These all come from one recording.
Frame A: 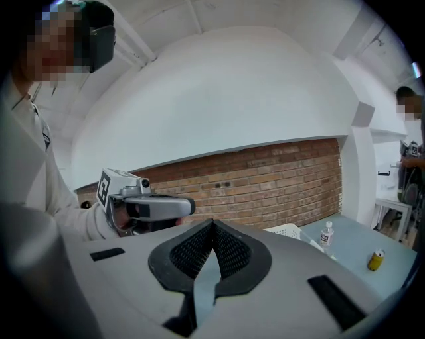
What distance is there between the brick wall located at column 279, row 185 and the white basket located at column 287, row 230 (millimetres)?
339 mm

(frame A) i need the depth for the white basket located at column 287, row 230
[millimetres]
412 mm

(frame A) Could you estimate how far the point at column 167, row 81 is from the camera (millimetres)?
698 mm

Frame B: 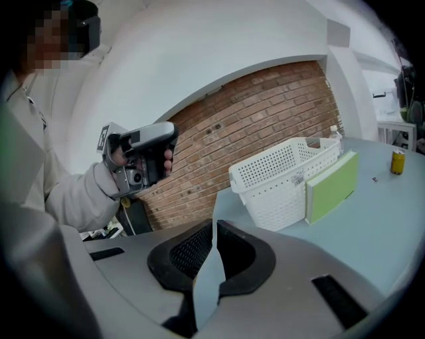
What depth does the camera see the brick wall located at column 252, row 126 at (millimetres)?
642 mm

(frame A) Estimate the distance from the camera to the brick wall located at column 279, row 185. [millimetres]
664 mm

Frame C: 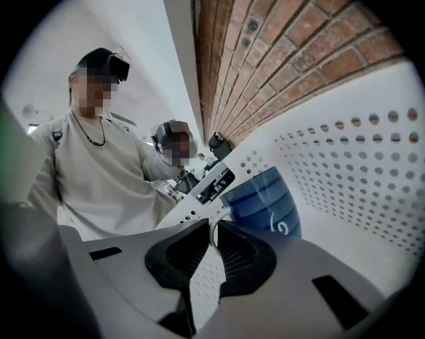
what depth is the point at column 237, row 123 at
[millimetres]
762 mm

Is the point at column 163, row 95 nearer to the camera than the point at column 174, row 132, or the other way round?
the point at column 174, row 132

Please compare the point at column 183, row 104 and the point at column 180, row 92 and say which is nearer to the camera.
the point at column 180, row 92

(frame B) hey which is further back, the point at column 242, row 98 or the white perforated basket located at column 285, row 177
the point at column 242, row 98

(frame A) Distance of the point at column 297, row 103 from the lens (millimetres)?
511 mm

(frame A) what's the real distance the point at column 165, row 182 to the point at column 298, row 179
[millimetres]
1089 mm

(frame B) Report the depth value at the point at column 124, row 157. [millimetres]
149 mm

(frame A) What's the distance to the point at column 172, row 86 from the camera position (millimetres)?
684 mm

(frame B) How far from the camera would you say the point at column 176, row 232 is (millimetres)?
74 mm

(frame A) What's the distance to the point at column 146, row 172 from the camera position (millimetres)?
869 mm

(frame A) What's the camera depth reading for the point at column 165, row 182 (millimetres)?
829 mm

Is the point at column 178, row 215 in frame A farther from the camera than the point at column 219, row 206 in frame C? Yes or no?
no

